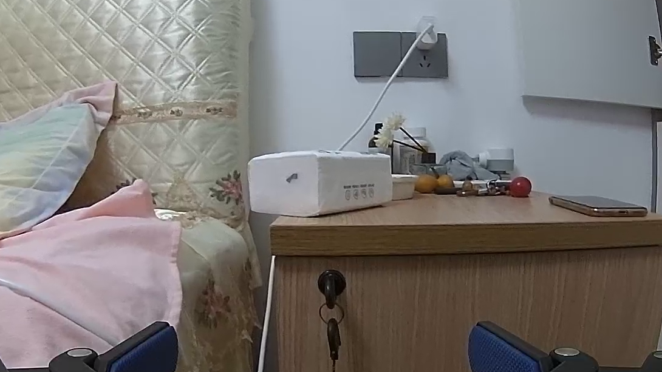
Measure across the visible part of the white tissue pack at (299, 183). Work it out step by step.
Physical size ≈ 15.3 cm
Endpoints: (249, 183), (392, 183)
Size in the image = 392 − 249 = 143 px
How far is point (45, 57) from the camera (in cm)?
64.1
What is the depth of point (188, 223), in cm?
56.5
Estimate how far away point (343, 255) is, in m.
0.362
